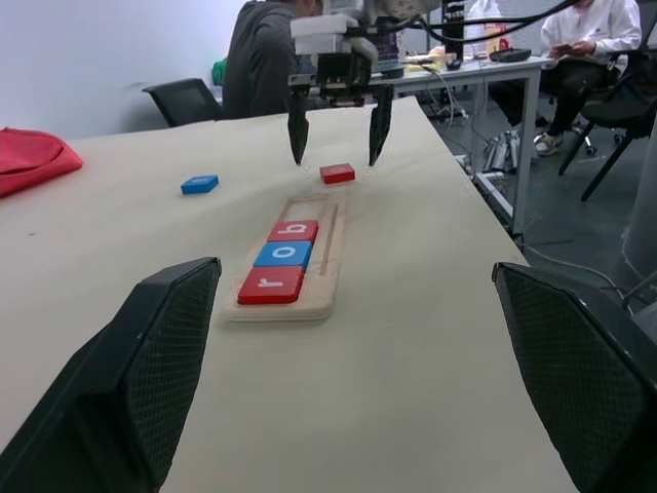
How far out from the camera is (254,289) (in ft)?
0.789

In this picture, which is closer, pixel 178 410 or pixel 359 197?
pixel 178 410

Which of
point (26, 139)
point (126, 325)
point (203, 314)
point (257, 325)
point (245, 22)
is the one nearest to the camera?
point (126, 325)

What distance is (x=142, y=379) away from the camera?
0.201ft

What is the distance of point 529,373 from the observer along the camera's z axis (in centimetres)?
8.7

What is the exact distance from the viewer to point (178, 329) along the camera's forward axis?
0.073 m

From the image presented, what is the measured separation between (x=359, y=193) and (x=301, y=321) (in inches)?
7.97

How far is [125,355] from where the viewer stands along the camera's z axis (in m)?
0.060

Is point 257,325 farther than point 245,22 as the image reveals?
No

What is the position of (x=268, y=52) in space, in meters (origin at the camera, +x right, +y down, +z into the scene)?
(-0.140, -0.439, 0.911)

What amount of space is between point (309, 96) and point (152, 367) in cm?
35.1

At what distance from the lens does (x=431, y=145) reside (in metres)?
0.512

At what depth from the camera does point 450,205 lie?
352 mm

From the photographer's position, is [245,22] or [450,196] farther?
[245,22]

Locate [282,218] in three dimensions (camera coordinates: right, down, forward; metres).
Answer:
(-0.042, -0.025, 0.362)

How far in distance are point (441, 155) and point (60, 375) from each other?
46.3cm

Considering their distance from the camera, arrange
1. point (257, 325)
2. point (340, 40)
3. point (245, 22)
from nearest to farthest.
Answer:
point (257, 325) → point (340, 40) → point (245, 22)

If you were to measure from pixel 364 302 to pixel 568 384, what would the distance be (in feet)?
0.552

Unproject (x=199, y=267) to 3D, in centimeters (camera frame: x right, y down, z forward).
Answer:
(-2.9, 0.5, 9.0)

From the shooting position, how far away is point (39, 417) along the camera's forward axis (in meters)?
0.055

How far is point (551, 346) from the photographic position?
0.253 feet

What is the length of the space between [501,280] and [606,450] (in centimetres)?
4.6

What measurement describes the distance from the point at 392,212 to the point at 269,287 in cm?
15.5
